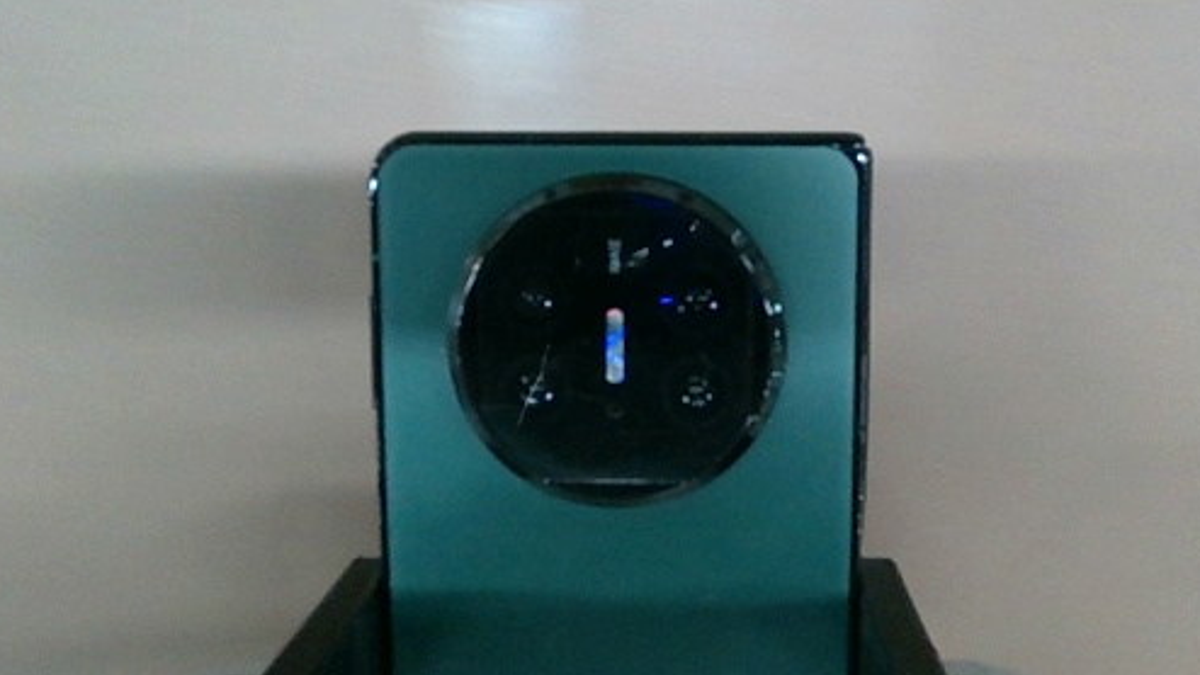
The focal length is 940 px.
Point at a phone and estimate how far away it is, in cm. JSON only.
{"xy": [620, 319], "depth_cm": 12.7}
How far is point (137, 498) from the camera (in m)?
0.20
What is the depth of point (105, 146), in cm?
19.0
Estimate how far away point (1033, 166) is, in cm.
21.5
